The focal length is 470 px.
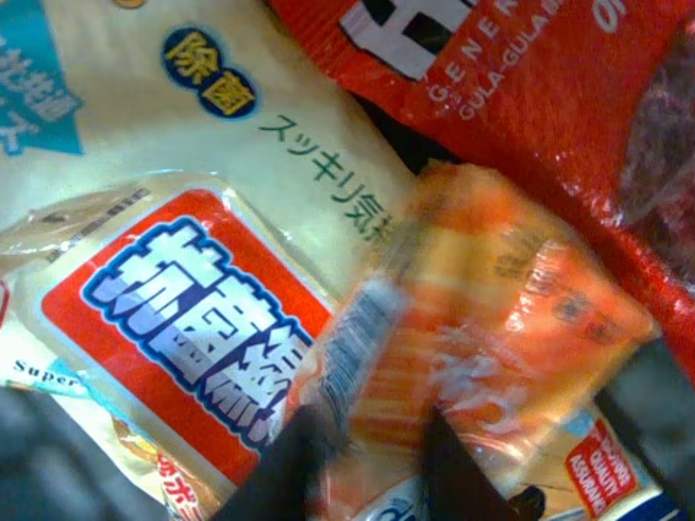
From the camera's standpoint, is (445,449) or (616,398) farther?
(616,398)

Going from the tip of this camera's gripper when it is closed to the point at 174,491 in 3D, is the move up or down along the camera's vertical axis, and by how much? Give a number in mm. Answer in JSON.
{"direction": "down", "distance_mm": 18}

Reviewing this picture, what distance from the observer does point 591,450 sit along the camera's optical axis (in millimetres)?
117

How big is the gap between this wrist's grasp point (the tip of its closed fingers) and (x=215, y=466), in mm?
32

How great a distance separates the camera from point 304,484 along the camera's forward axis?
7.5cm

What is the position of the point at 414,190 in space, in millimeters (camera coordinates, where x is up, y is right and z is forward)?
(14, 14, 96)

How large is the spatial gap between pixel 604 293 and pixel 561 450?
56 mm

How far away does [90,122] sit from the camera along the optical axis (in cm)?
8.1

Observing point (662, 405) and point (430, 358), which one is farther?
point (662, 405)

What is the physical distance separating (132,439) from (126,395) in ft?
0.109

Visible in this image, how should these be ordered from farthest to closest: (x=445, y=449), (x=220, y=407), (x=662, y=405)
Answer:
(x=662, y=405) → (x=220, y=407) → (x=445, y=449)

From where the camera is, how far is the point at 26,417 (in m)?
0.146

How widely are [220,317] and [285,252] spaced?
1.8 centimetres

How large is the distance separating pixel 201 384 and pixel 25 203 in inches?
1.75

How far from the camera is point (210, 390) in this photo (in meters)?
0.095

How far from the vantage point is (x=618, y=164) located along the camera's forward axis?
9.0 centimetres

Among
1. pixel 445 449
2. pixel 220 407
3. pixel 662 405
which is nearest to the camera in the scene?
pixel 445 449

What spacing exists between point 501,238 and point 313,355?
42 mm

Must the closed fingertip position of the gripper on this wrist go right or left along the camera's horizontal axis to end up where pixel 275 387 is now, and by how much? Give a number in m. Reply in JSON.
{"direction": "left", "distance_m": 0.018}

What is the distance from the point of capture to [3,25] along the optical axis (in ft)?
0.258

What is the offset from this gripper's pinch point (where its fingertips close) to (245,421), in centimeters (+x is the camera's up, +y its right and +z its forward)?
(0.1, -2.5, 0.2)

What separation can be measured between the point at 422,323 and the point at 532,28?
62 mm

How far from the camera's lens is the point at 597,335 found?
80mm

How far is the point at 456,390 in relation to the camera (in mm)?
80

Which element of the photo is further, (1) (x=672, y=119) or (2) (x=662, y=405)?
(2) (x=662, y=405)

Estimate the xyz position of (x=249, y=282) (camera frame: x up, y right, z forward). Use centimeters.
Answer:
(-0.4, -1.9, 9.1)

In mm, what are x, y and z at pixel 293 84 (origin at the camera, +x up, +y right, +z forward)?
(33, -10, 89)
